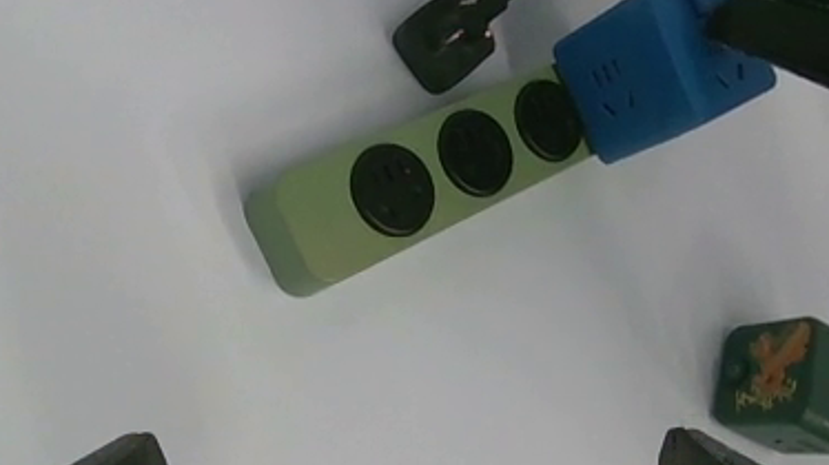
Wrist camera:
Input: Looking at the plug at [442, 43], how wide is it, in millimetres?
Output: Approximately 33 mm
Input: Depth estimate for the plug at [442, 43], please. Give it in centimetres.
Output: Approximately 36.8 cm
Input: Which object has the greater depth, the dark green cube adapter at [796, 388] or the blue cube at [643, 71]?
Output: The dark green cube adapter
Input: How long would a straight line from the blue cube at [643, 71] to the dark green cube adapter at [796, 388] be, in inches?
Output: Approximately 6.9 in
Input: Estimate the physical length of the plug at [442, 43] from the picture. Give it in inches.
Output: Approximately 1.9 in
